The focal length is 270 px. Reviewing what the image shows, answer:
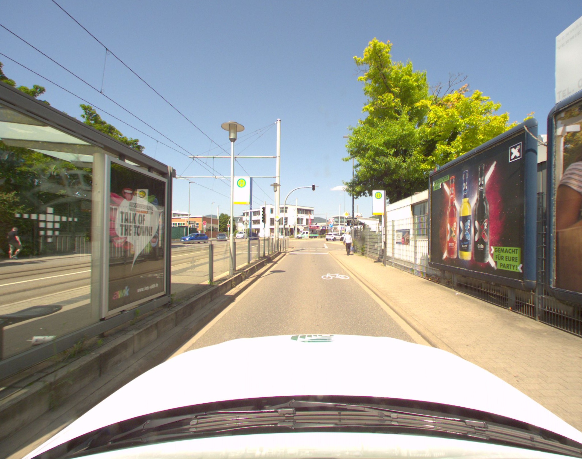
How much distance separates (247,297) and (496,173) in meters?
6.01

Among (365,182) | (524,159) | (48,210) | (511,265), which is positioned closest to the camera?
(48,210)

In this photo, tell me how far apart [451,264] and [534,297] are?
1.94 m

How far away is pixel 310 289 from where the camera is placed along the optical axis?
7280 mm

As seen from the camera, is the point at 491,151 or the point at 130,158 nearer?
the point at 130,158

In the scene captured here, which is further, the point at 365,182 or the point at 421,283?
the point at 365,182

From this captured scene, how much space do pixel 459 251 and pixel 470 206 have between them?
112 cm

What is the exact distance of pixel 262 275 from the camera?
398 inches

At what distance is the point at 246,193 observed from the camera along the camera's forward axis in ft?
38.2

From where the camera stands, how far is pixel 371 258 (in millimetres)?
15014

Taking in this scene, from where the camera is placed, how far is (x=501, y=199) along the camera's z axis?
15.7ft

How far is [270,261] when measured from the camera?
45.9ft

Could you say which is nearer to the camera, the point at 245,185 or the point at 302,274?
the point at 302,274

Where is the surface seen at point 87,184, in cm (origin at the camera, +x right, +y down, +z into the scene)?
(-215, -47, 300)

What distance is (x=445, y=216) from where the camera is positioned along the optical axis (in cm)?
683

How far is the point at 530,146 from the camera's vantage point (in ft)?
15.3

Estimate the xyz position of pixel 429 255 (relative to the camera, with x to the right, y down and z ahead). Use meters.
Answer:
(4.24, 0.79, 7.74)

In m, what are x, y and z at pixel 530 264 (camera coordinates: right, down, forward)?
(3.95, 0.58, 4.08)

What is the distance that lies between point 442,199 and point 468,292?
251 centimetres

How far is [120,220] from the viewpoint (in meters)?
3.42

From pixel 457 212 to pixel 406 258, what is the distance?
395 centimetres

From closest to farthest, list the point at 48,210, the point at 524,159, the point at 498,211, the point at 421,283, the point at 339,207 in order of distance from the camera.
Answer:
the point at 48,210 → the point at 524,159 → the point at 498,211 → the point at 421,283 → the point at 339,207

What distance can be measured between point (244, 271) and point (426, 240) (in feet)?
19.2
